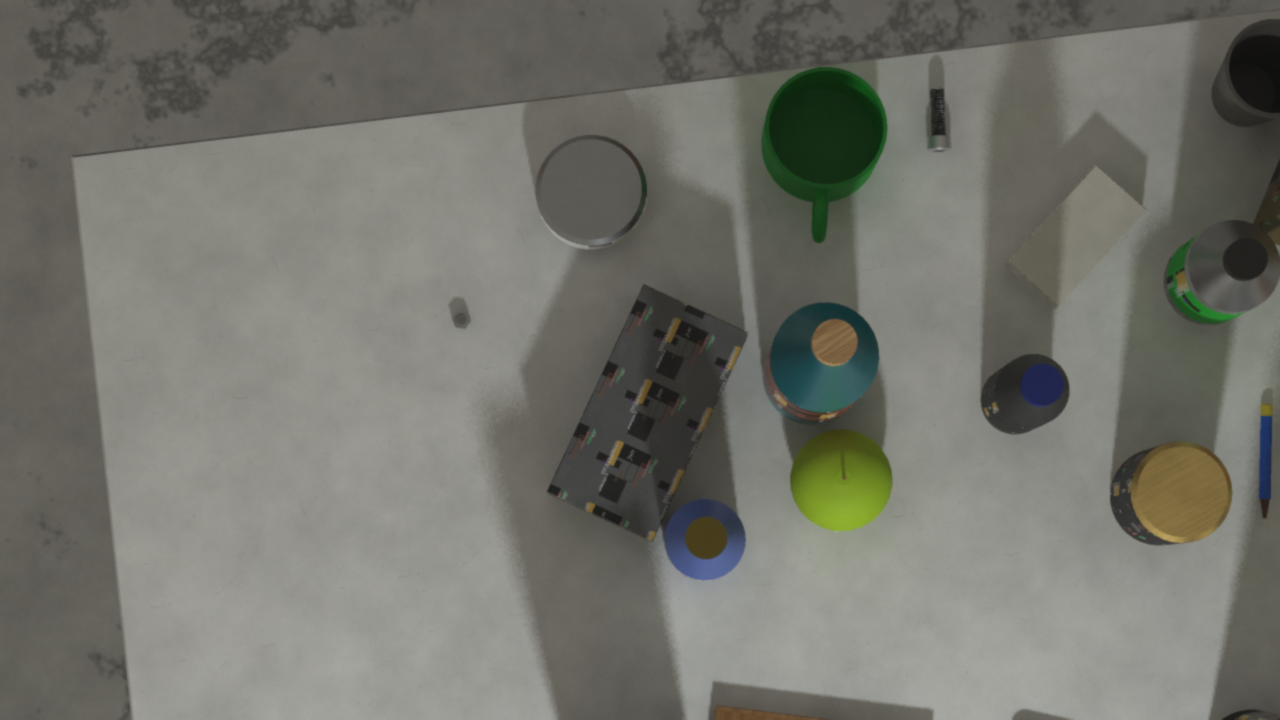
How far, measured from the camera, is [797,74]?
222.0cm

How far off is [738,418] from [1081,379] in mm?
265

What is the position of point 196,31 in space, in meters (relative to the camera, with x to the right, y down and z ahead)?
(-0.460, -0.341, 3.089)

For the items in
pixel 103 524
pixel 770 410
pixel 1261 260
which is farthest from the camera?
pixel 103 524

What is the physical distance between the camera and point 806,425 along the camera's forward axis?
228.1 centimetres

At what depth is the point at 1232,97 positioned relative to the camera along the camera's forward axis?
7.202 feet

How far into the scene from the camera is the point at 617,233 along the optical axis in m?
2.260

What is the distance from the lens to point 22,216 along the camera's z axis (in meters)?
3.074

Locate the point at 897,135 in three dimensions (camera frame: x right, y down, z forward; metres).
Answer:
(0.199, -0.173, 2.299)

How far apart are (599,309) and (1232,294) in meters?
0.479

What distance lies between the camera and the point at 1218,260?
2.156 meters

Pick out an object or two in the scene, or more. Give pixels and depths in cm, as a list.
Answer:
- can [1171,494]: 216.5 cm

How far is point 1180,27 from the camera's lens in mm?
2304

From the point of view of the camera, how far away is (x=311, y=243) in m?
2.295

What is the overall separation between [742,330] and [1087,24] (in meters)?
0.996

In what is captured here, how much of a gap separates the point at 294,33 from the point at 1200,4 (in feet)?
3.082

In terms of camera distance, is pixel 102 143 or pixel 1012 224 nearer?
pixel 1012 224

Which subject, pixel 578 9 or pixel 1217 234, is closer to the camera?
pixel 1217 234
